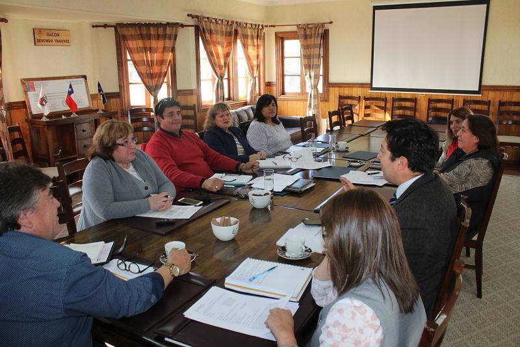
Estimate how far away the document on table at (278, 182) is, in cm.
272.1
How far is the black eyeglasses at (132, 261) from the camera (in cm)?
159.9
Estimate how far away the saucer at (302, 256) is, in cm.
168.3
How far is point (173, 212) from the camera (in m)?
2.17
